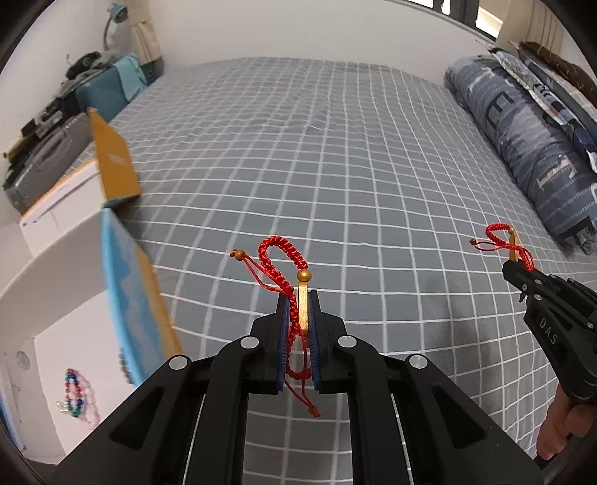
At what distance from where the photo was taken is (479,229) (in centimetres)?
32.5

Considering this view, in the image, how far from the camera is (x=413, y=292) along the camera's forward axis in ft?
0.84

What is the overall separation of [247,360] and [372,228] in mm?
286

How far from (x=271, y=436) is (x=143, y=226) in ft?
1.13

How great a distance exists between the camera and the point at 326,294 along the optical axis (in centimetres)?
25.7

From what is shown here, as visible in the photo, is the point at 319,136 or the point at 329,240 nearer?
the point at 329,240

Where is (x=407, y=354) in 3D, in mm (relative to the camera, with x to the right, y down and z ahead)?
(123, 122, 214)

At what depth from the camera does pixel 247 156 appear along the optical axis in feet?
1.38

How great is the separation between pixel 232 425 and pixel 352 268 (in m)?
0.25

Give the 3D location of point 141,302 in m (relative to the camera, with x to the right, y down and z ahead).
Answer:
(-0.147, 0.054, 0.176)

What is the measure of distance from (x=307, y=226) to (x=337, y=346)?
0.835 ft

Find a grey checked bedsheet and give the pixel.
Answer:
[336,168]

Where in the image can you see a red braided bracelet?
(283, 257)

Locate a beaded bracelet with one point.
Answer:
[77, 396]

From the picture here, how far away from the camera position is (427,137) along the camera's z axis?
0.52 metres

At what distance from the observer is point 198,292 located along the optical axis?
25.3 cm

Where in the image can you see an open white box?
(56, 336)

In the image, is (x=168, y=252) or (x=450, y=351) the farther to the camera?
(x=168, y=252)

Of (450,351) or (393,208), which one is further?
(393,208)

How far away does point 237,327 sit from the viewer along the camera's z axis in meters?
0.23

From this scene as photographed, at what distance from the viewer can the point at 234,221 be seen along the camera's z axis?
31.9 cm
